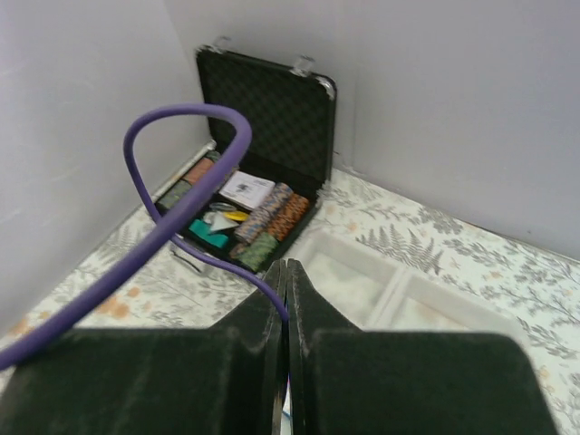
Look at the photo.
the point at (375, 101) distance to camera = 23 inches
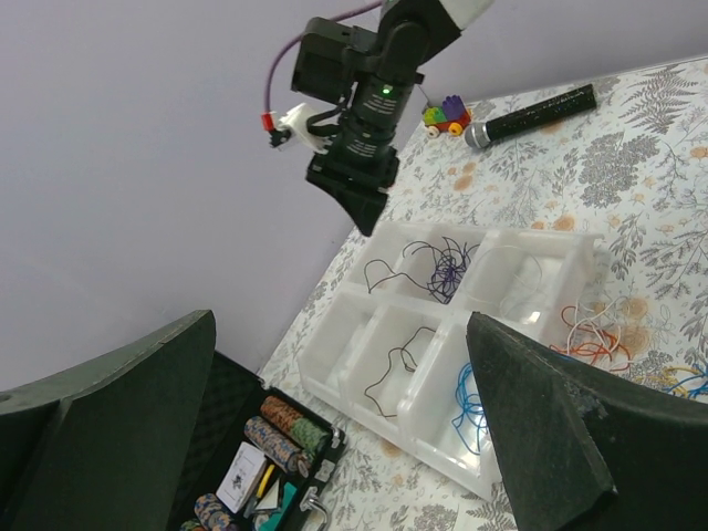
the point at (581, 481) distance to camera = 3 inches
